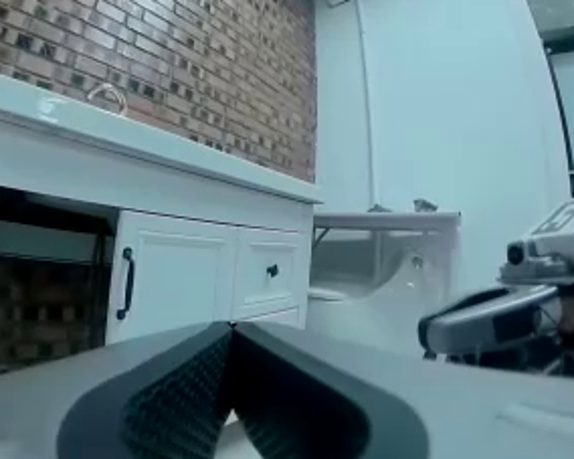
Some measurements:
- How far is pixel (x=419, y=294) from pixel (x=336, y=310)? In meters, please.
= 0.36
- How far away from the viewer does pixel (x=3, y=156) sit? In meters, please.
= 0.29
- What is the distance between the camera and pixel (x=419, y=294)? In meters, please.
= 1.28
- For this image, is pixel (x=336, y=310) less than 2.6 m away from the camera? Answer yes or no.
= yes
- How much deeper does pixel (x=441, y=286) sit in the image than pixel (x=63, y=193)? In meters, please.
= 0.94
